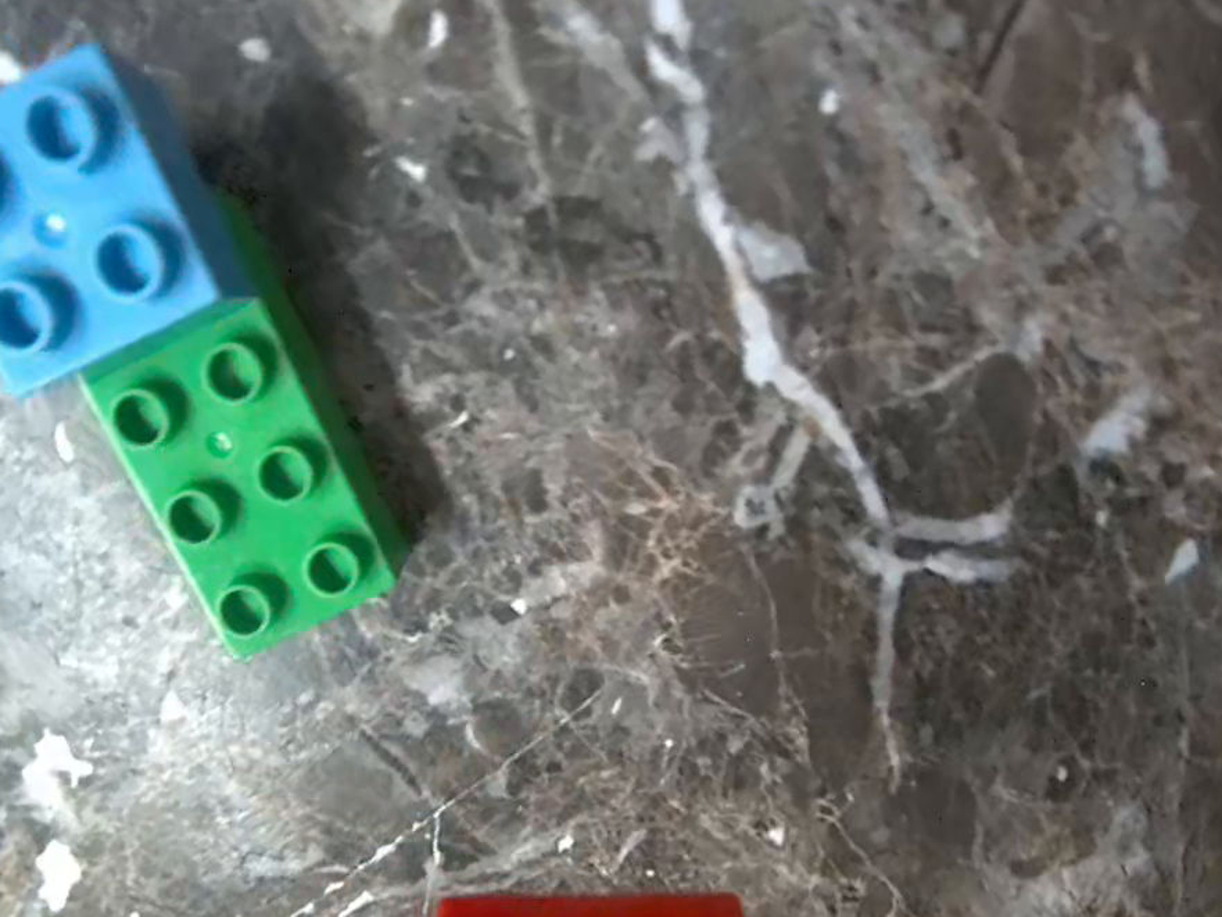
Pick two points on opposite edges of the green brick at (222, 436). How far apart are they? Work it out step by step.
Physical size ≈ 3.4 cm
Opposite edges: (132, 479), (326, 388)
Size in the image = sqrt((326 - 132)^2 + (479 - 388)^2) = 214 px
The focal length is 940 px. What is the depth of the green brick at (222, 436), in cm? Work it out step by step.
Distance from the camera = focal length * physical size / size in the image = 940 * 3.4 / 214 = 14.9 cm
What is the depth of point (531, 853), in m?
0.198
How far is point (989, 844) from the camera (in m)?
0.204
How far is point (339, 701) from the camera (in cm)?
18.5
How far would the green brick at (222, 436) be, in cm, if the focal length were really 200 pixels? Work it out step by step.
Distance from the camera = focal length * physical size / size in the image = 200 * 3.4 / 214 = 3.2 cm
